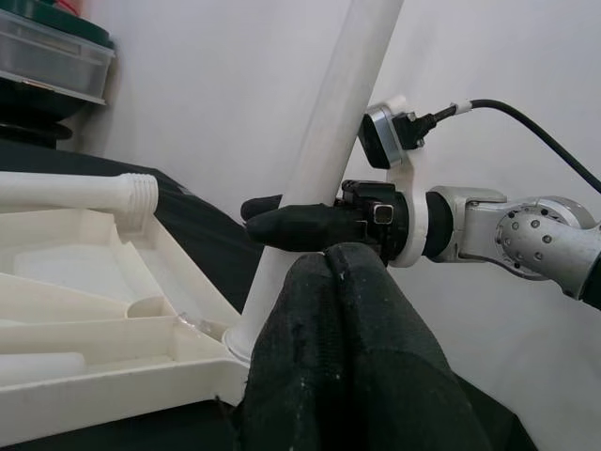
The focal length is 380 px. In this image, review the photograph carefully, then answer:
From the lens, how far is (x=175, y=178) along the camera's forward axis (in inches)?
33.54

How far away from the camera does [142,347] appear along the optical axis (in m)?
0.278

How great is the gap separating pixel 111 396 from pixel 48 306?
106mm

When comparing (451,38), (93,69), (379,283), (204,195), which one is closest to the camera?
(379,283)

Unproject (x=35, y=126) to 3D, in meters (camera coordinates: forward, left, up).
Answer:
(1.023, 0.728, 0.262)

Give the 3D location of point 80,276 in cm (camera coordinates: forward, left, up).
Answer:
(34.9, 20.7, -4.8)

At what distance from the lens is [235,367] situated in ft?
0.867

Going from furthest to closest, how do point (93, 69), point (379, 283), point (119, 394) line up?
point (93, 69)
point (119, 394)
point (379, 283)

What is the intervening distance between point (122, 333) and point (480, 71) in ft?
1.501

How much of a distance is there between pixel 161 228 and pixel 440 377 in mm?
450

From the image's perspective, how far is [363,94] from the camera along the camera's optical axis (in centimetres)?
25.6

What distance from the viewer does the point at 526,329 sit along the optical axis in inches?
16.05

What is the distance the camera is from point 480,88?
17.69 inches

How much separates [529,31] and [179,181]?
67.9 centimetres

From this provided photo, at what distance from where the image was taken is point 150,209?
47.6 cm

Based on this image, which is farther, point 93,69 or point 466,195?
point 93,69

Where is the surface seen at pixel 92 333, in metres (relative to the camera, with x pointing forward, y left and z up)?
(0.265, 0.149, -0.075)

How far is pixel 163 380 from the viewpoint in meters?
0.235

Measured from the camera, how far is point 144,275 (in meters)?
0.354

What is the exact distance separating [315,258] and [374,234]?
0.175 meters

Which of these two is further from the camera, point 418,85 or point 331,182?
point 418,85

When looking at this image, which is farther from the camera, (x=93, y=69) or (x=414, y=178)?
(x=93, y=69)

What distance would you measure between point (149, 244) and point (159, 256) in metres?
0.029
